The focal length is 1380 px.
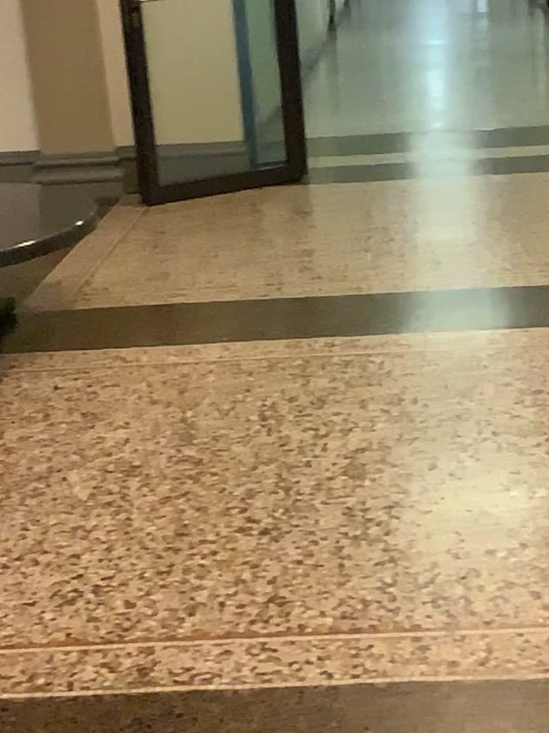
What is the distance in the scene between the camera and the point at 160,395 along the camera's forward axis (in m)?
4.33

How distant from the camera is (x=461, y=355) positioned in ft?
14.6

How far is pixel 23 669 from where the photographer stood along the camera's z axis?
2.88m

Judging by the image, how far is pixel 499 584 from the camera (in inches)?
119

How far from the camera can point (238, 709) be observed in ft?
8.75

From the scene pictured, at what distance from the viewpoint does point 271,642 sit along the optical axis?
289 cm

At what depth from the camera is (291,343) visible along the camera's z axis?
4696 mm
